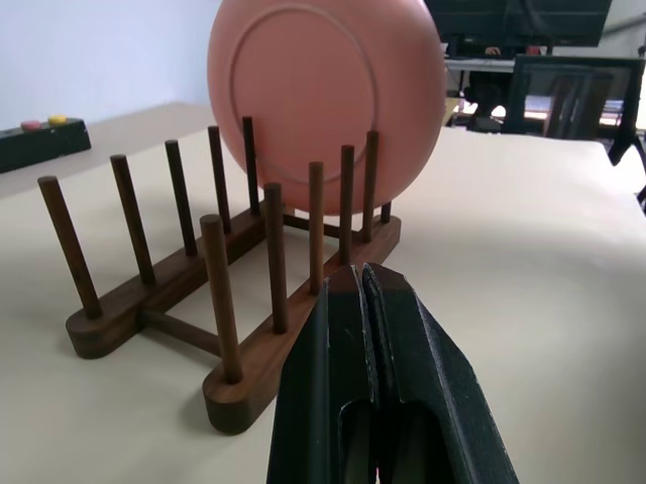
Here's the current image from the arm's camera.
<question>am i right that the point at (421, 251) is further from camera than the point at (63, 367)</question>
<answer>Yes.</answer>
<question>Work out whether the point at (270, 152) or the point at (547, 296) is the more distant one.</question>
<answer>The point at (270, 152).</answer>
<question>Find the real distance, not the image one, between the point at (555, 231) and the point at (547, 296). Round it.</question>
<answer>0.11 metres.</answer>
